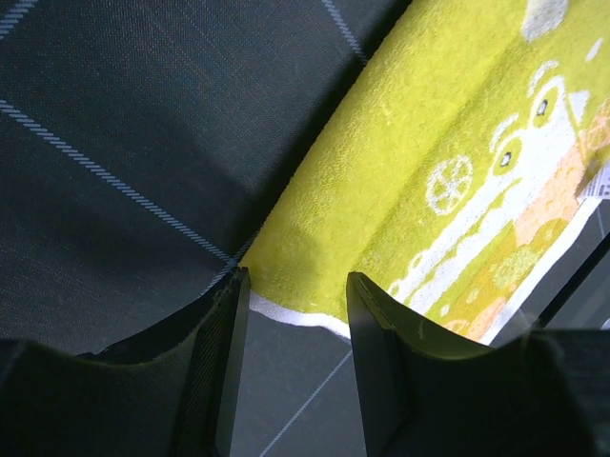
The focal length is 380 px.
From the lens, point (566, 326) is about 37.7 cm away.
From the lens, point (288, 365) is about 21.3 cm away.
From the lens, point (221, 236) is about 16.2 cm away.
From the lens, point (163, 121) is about 13.3 cm away.
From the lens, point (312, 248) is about 16.6 cm away.
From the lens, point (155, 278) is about 15.5 cm away.
